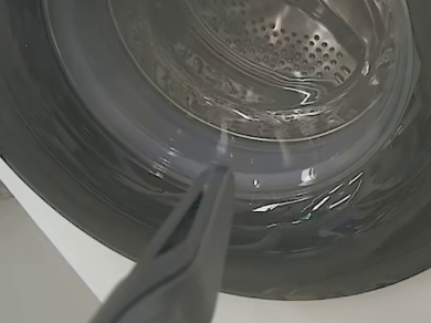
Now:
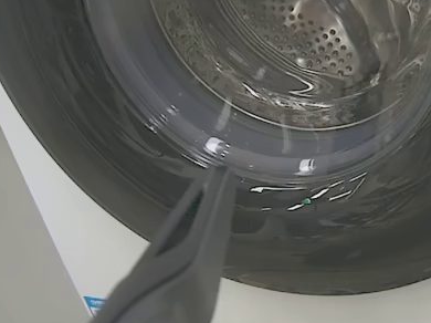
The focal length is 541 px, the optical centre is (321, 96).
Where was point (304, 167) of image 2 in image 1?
[306, 177]
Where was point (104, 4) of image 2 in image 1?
[87, 72]
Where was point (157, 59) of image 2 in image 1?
[151, 109]
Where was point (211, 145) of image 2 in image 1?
hidden
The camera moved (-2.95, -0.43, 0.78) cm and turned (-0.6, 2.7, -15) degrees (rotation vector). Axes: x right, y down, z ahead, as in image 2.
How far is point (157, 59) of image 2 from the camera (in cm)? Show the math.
In image 1: (151, 109)
Lens distortion: small
With the camera's turn undone = (151, 109) rotated by (0.6, -2.7, 15) degrees = (126, 55)
Disparity in x = 126 − 157 = -31 px
Pixels from centre = 126 − 321 = -195 px
Depth = (focal length × move right − pixels from centre × move ahead) / disparity = (541 × (-2.95) − (-195) × 0.78) / (-31) = (-1595.95 − (-152.1)) / (-31) = -1443.85 / (-31) = 46.6 cm
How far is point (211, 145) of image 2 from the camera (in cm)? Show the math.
In image 1: hidden, so can't triangulate
Depth ≈ 47.6 cm
